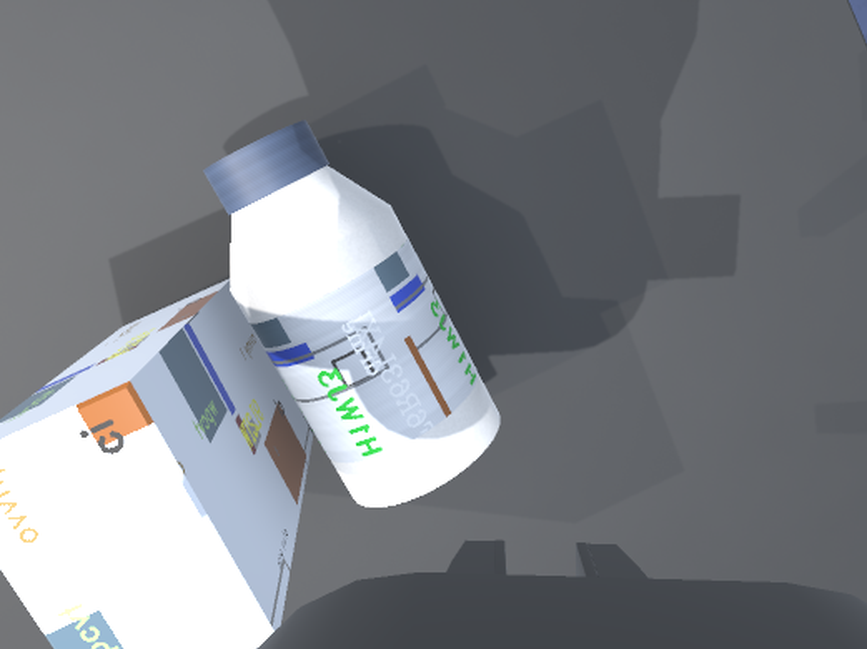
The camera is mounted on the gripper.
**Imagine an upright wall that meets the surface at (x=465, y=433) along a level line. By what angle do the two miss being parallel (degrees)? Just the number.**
55

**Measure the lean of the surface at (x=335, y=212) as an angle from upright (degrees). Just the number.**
45

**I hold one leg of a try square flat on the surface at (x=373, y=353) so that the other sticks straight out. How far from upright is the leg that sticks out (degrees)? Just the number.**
8

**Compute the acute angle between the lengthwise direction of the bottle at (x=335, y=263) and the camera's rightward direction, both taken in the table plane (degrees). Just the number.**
63

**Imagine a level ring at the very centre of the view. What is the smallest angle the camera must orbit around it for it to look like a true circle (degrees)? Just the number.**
15

